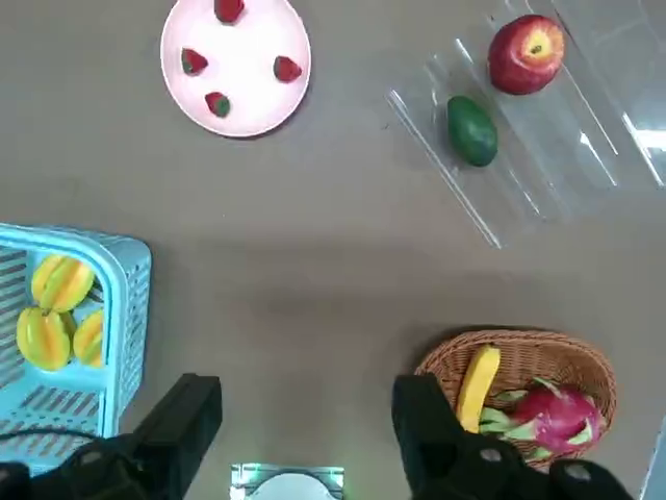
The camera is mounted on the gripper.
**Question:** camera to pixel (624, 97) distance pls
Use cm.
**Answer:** 58.9

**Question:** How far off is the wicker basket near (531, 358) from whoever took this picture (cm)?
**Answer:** 66.5

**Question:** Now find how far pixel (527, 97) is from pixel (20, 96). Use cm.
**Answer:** 71.5

